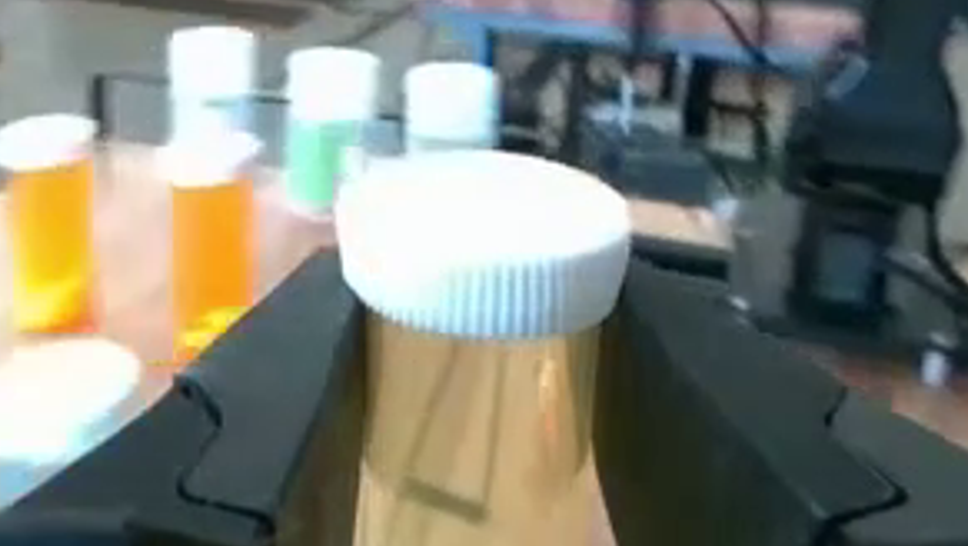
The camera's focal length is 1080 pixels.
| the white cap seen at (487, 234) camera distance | 0.09 meters |
